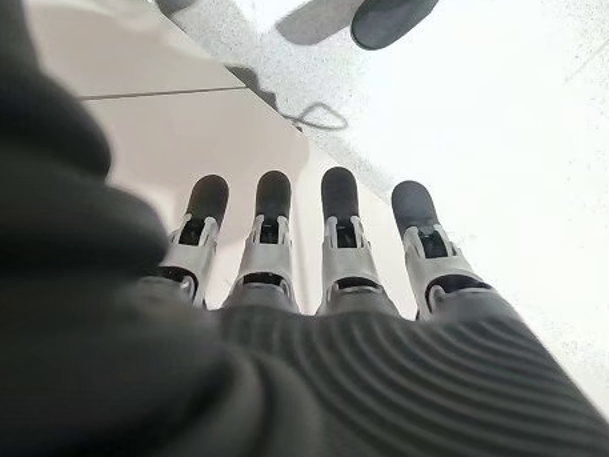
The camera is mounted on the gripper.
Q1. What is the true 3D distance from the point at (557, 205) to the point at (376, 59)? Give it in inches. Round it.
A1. Somewhere around 11 in.

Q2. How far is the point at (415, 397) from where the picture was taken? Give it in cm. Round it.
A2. Around 6 cm.

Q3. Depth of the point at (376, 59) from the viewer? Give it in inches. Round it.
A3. About 19 in.

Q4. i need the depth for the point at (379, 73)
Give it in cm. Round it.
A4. Estimated at 48 cm.

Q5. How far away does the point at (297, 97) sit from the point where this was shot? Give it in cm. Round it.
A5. The point at (297, 97) sits about 50 cm away.

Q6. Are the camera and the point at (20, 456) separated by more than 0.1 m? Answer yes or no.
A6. no

